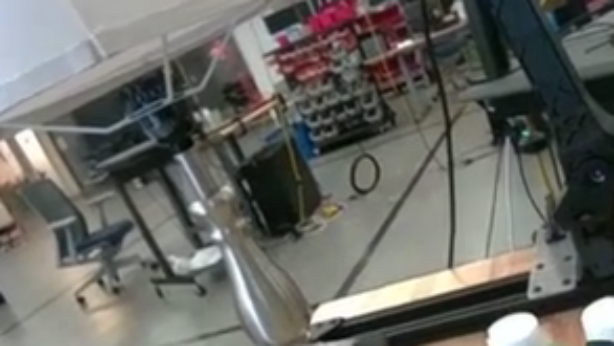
| the spot at (327,124) observed depth | 18 feet |
| the spot at (13,221) or the spot at (478,311) farther away | the spot at (13,221) |
| the spot at (420,342) distance to camera | 2 feet |
| distance from camera to the spot at (342,28) | 18 feet |
| camera proximity the spot at (480,183) vs the spot at (61,340) | the spot at (480,183) |
| range the spot at (61,340) to the spot at (342,28) | 10 feet |
